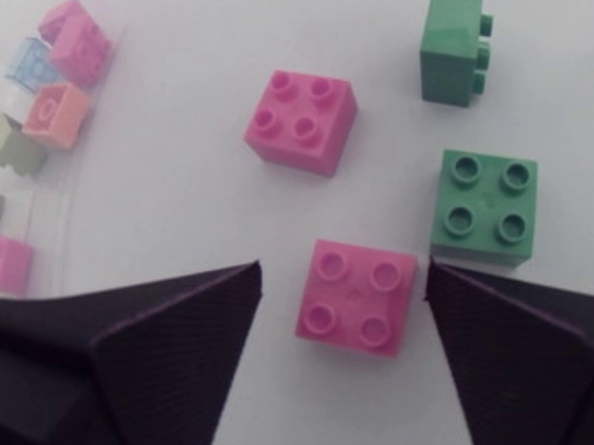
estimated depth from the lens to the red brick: 4 in
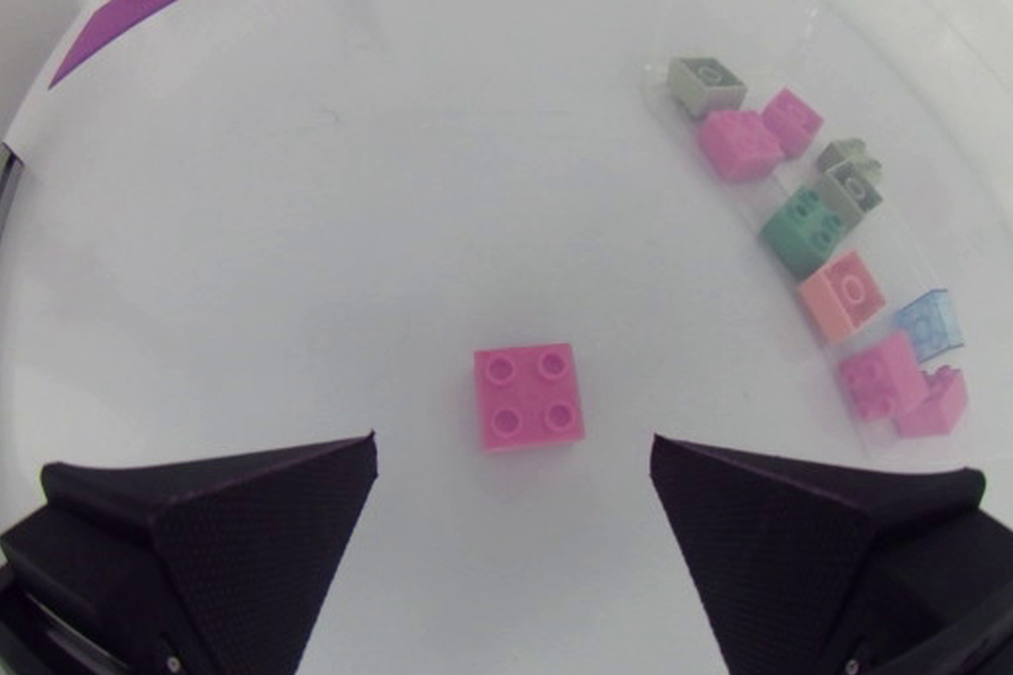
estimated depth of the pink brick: 5 in
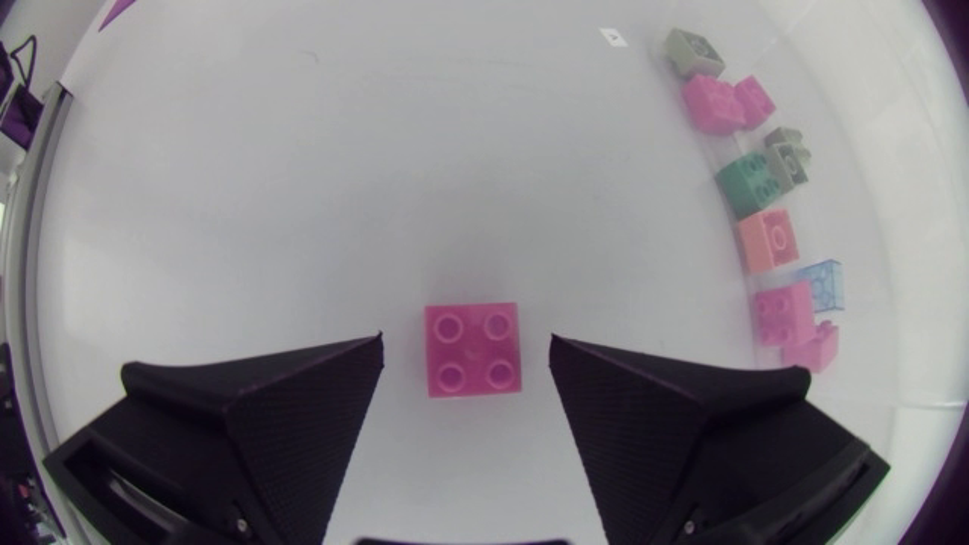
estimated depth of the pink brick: 4 in
